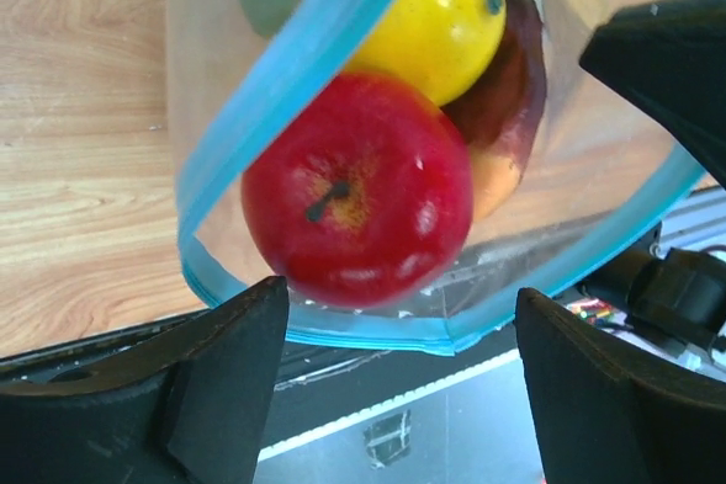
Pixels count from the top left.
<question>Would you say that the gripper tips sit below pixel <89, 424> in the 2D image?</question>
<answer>no</answer>
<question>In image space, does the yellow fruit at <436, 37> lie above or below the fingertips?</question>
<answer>above</answer>
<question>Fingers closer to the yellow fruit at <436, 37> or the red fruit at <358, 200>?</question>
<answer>the red fruit</answer>
